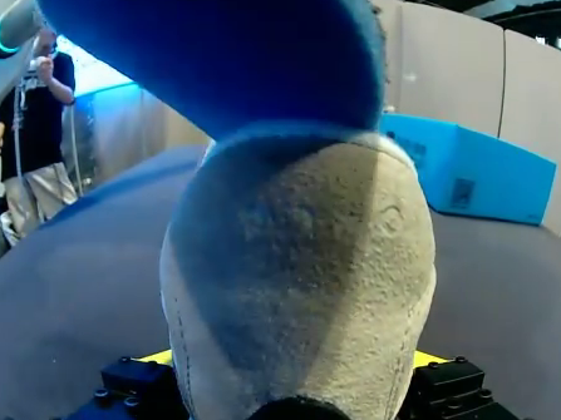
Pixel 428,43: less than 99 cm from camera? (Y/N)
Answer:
N
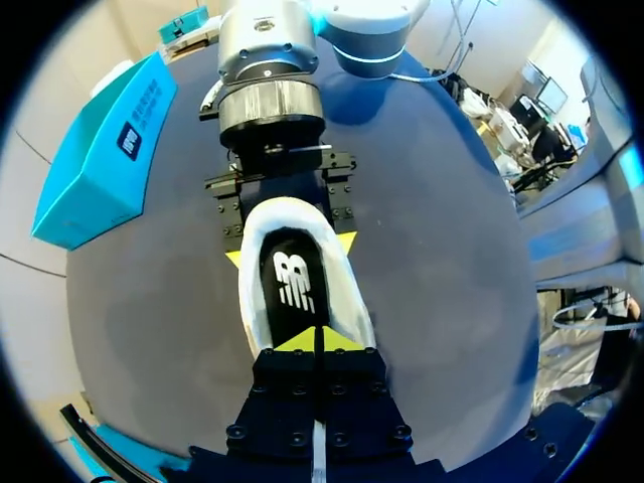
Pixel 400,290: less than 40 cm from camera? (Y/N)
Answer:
Y
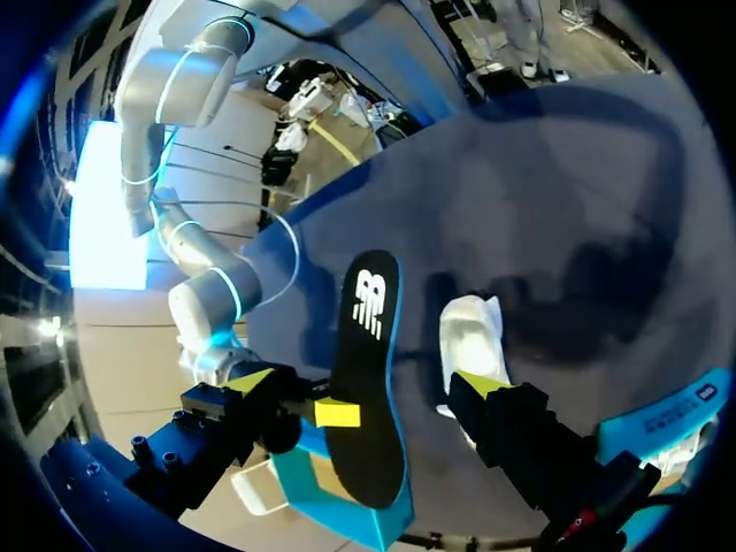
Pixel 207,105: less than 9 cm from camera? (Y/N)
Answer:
N
